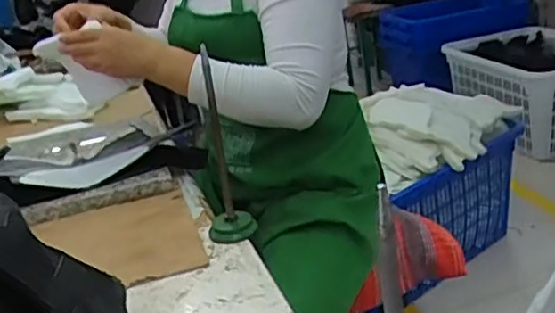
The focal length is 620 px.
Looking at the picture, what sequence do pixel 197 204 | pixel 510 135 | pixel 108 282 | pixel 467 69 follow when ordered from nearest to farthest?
pixel 108 282 → pixel 197 204 → pixel 510 135 → pixel 467 69

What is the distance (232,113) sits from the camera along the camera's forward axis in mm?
950

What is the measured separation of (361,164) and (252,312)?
488 mm

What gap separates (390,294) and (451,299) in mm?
1483

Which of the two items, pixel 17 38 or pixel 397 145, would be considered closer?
pixel 397 145

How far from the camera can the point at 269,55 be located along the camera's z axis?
3.076 feet

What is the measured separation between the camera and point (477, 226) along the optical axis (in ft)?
5.95

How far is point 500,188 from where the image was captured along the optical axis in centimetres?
187.6

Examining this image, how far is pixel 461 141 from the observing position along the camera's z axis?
1.65m

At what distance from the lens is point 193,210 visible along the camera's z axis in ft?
2.82

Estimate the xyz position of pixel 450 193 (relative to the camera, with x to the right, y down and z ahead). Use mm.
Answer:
(464, 101, 1643)

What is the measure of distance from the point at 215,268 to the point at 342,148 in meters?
0.43

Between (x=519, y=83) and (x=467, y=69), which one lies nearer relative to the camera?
(x=519, y=83)

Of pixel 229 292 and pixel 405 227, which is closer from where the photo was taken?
pixel 229 292

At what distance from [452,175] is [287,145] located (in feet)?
2.39

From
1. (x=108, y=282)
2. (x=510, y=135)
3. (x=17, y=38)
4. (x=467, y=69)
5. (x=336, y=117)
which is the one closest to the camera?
(x=108, y=282)

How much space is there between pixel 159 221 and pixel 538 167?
6.135 ft

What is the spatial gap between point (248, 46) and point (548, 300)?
881 mm

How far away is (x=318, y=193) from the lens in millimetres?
999

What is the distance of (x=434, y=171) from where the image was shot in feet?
5.23

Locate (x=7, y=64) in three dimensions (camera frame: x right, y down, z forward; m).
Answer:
(-0.766, -0.261, 1.790)

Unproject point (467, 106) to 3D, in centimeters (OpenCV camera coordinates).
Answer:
(54.2, -14.3, 174.2)

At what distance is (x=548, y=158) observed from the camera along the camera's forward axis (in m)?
2.43
